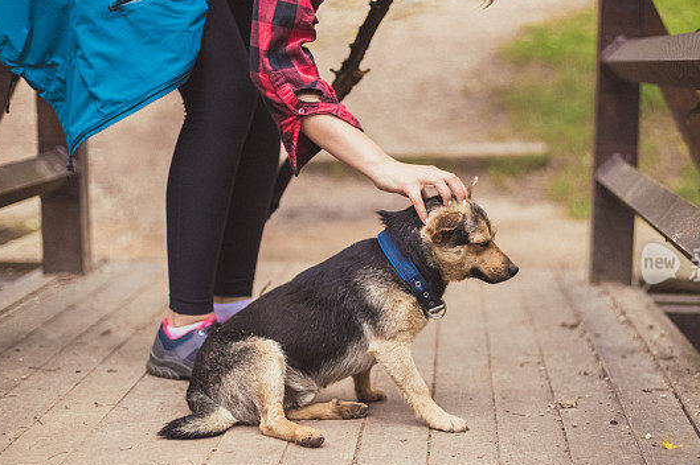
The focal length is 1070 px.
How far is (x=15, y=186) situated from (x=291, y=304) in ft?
5.60

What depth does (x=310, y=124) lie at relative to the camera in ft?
8.91

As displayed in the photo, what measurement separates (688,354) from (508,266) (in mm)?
911

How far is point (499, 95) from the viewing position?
31.5ft

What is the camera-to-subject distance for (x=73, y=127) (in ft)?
10.3

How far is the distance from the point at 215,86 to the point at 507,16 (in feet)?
26.7

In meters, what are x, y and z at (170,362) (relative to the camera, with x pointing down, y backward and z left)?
(0.40, -3.34, 0.56)

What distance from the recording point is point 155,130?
8919 mm

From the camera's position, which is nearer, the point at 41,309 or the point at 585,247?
the point at 41,309

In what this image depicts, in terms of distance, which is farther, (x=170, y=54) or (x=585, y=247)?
(x=585, y=247)

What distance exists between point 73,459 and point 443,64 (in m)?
7.85

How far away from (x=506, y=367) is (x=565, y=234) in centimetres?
369

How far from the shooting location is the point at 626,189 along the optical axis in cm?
408

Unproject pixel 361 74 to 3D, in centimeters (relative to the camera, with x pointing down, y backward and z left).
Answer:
(-53, -359, -4)

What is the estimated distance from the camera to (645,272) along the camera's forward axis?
4.74 metres

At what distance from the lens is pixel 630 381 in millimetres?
3256

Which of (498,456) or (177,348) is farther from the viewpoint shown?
(177,348)

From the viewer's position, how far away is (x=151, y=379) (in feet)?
11.0

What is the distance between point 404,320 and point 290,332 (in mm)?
313

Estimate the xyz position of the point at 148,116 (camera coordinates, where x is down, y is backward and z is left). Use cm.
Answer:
(-98, -920, 170)

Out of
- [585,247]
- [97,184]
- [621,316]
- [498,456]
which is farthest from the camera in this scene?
[97,184]

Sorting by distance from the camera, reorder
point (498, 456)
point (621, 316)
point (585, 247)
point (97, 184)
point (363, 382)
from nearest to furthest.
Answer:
1. point (498, 456)
2. point (363, 382)
3. point (621, 316)
4. point (585, 247)
5. point (97, 184)

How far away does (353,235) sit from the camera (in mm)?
7073
